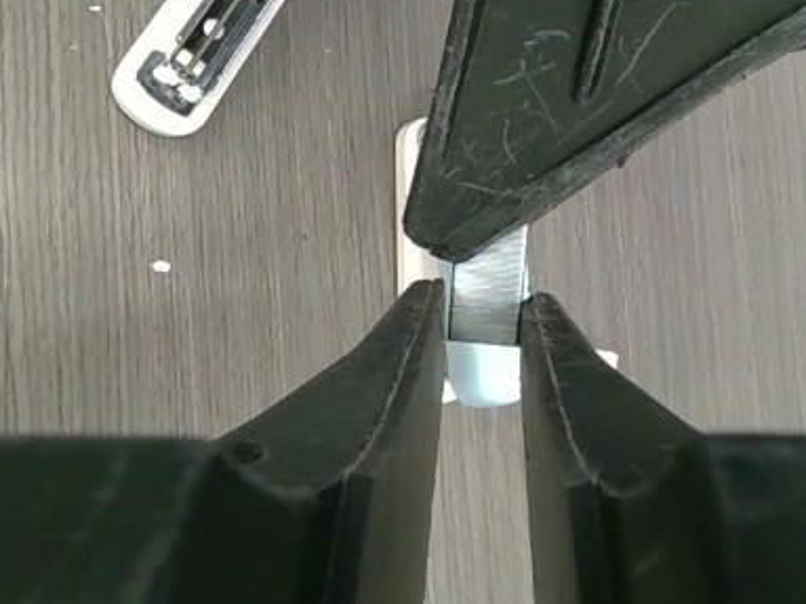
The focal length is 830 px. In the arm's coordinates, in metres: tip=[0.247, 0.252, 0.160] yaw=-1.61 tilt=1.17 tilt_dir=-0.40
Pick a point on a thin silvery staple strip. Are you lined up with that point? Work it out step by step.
Thin silvery staple strip: at (489, 283)
Where the gripper would land if lowered vertically: (478, 302)
Error right in the image ≈ -0.003 m
Error up in the image ≈ 0.003 m
Image right, in the arm's axes = (cos(yaw), sin(yaw)) = (cos(-1.61), sin(-1.61)) = (-0.039, -0.999)
Image up, in the arm's axes = (-sin(yaw), cos(yaw)) = (0.999, -0.039)
Move = error right × image right + error up × image up = -0.003 × (-0.039, -0.999) + 0.003 × (0.999, -0.039) = (0.003, 0.003) m
Goal = tip + move = (0.247, 0.252) + (0.003, 0.003) = (0.250, 0.255) m
Distance to move = √(0.003² + 0.003²) = 0.004 m
Lined up (within 0.02 m)? 0.004 < 0.02, so yes
